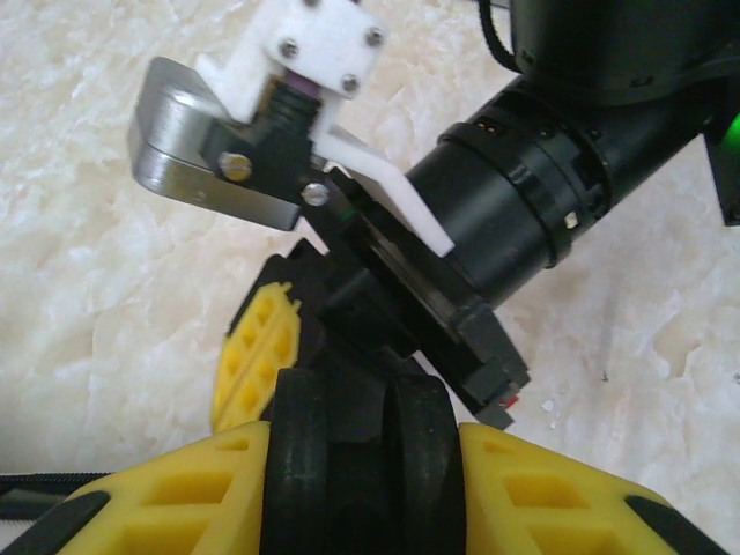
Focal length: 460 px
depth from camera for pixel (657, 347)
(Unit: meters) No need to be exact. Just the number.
0.30
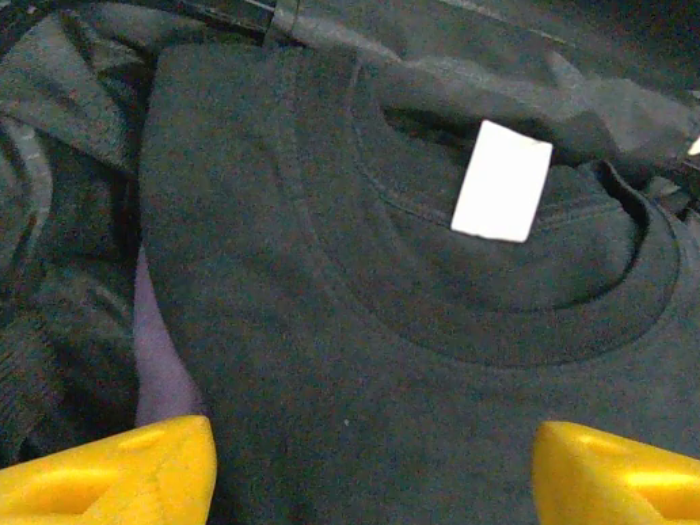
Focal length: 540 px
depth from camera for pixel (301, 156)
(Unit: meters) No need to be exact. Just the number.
0.18
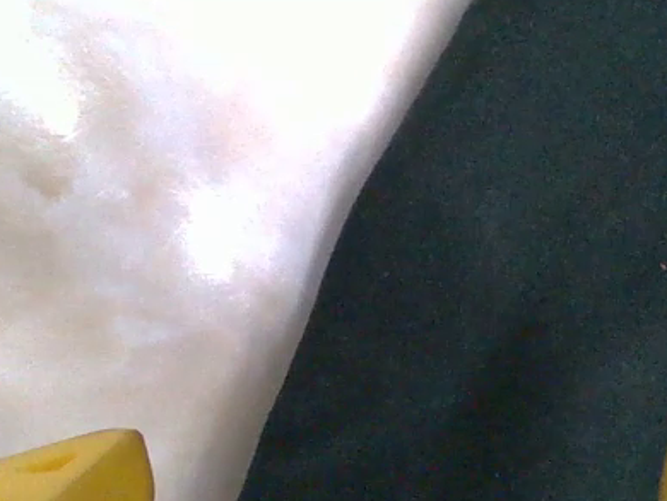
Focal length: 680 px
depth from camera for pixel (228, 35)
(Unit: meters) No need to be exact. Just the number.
0.14
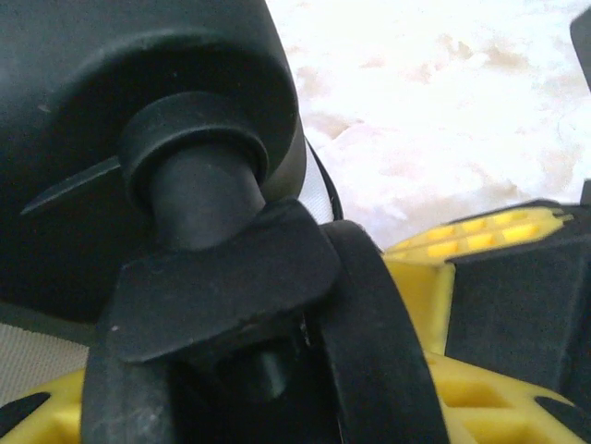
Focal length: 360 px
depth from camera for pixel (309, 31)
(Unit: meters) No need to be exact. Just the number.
0.36
